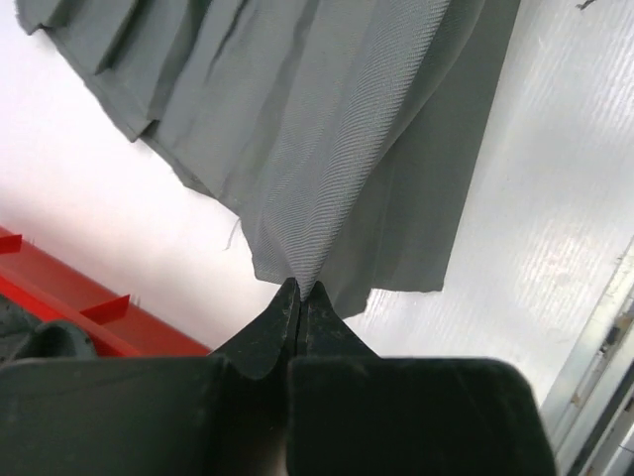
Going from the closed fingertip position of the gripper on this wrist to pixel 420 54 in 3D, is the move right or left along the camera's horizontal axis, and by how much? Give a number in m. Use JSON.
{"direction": "right", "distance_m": 0.038}

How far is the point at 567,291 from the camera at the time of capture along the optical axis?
232mm

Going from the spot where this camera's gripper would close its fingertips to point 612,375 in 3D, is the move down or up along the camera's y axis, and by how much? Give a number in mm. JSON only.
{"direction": "down", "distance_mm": 63}

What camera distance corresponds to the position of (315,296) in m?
0.12

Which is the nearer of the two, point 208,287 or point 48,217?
point 208,287

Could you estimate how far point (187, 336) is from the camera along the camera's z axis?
0.34m

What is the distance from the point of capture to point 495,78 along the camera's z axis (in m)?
0.23

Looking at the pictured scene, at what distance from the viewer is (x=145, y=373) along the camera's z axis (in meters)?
0.03

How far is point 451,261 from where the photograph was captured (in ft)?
0.83

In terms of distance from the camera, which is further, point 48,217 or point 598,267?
point 48,217

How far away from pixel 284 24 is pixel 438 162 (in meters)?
0.14

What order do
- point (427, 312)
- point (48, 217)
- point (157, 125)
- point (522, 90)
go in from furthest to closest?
point (48, 217) > point (157, 125) > point (427, 312) > point (522, 90)

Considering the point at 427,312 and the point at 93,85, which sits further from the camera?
the point at 93,85

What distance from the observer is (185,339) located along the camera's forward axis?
1.094 feet

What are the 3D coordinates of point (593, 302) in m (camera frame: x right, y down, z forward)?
(0.163, 0.035, 0.227)

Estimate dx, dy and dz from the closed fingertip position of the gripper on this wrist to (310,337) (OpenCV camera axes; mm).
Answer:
(4, 5, -62)

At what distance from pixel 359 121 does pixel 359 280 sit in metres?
0.14

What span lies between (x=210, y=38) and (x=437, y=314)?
10.09 inches

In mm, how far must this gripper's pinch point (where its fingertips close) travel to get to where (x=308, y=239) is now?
23

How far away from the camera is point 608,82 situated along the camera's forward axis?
20.9cm

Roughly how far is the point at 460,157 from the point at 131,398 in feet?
0.78

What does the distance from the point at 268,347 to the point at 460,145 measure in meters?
0.20

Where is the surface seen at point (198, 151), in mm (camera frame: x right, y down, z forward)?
(-94, -71, 299)

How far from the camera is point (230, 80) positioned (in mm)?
283

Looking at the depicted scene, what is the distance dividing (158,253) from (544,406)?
1.033 ft

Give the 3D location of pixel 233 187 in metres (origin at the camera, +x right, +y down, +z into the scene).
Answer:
(-0.065, -0.042, 0.291)

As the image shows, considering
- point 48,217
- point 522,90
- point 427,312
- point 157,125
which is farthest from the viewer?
point 48,217
